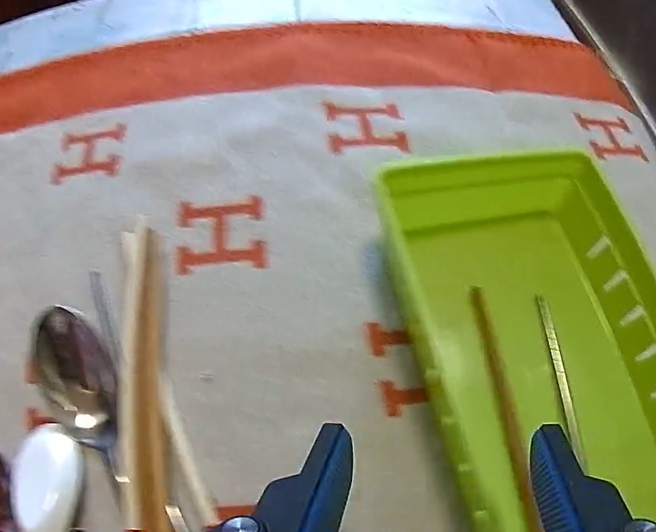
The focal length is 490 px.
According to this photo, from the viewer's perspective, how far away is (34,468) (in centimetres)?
18.0

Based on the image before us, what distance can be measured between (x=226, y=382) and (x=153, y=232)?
0.092 meters

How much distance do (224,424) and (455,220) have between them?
15.4 centimetres

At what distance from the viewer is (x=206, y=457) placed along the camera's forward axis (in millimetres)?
199

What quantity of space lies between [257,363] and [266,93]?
178 millimetres

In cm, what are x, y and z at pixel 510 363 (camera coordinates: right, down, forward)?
(8.6, 4.6, 21.8)

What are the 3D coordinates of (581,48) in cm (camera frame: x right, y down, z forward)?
(20.7, -19.7, 35.7)

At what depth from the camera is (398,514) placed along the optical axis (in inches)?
7.33

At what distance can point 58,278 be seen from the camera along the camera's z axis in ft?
0.791

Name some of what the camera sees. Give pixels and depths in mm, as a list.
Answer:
- lime-green tray [478, 172]: 231 mm
- brown wooden chopstick [502, 396]: 209 mm
- thin metal chopstick [553, 348]: 221 mm
- cloth [246, 156]: 279 mm

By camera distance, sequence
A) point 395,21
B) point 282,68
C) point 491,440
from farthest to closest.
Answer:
point 395,21 > point 282,68 > point 491,440

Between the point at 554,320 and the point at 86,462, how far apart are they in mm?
239

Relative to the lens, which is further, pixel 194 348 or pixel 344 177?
pixel 344 177

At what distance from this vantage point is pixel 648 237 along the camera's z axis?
0.260m

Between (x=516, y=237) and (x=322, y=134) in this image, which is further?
(x=322, y=134)

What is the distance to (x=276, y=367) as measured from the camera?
0.219m

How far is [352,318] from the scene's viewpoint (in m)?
0.231

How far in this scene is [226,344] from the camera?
0.224m
